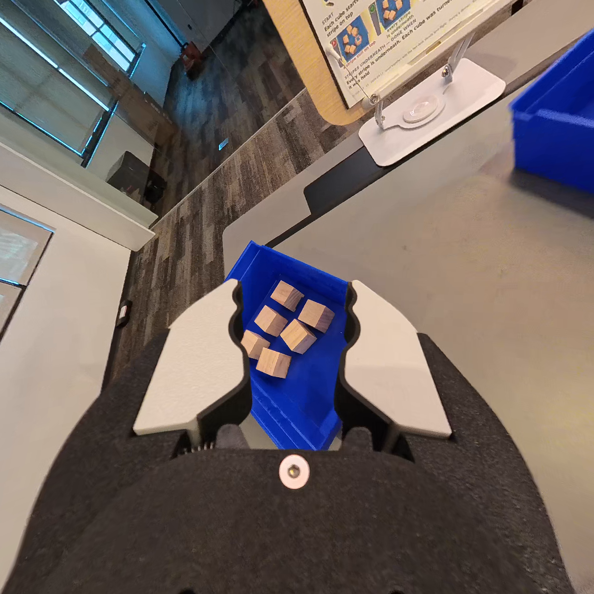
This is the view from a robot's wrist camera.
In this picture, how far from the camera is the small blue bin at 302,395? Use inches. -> 16.0 inches.
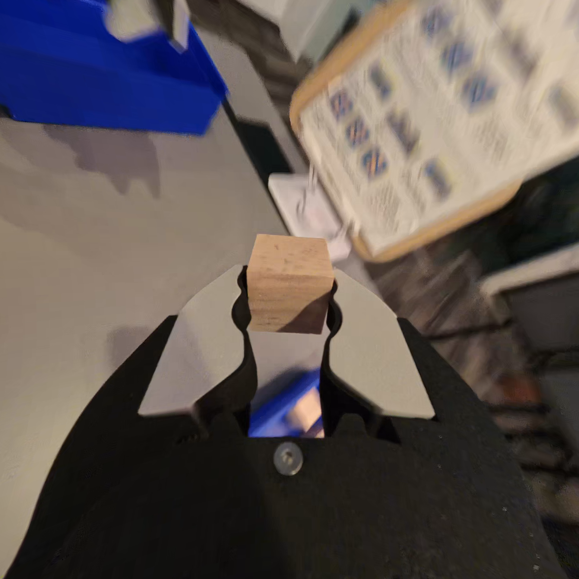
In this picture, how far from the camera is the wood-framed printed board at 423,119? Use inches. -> 13.7 inches.
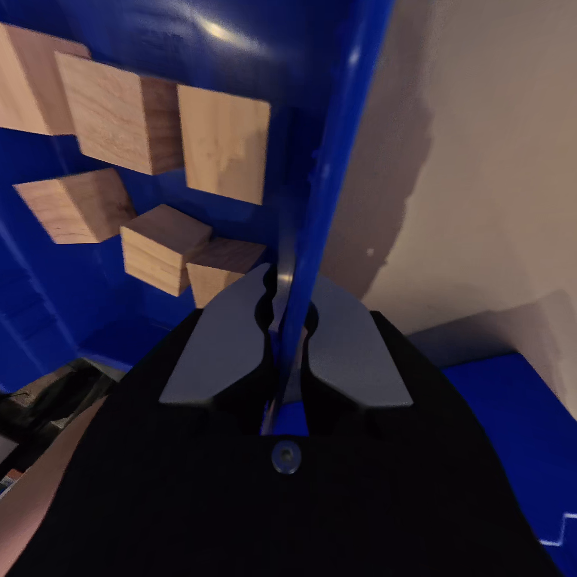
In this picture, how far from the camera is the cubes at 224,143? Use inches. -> 4.0 inches.
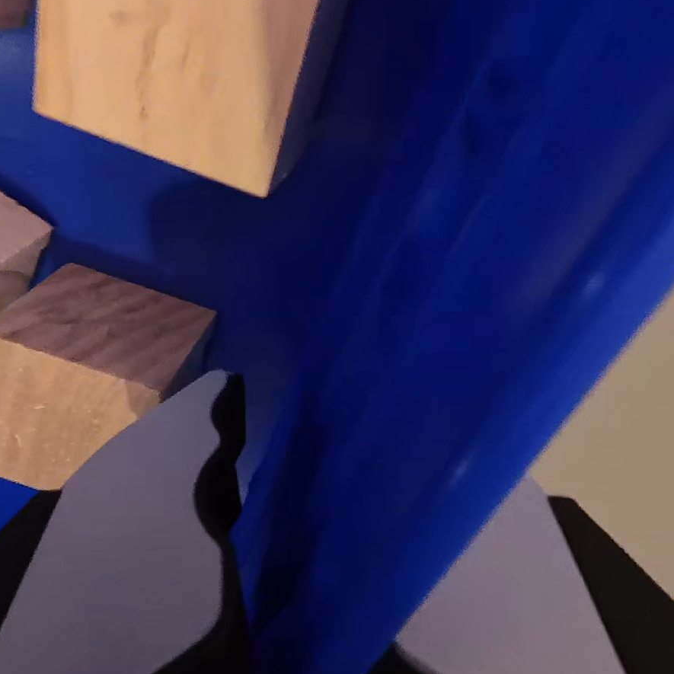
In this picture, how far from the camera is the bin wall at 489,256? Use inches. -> 2.5 inches.
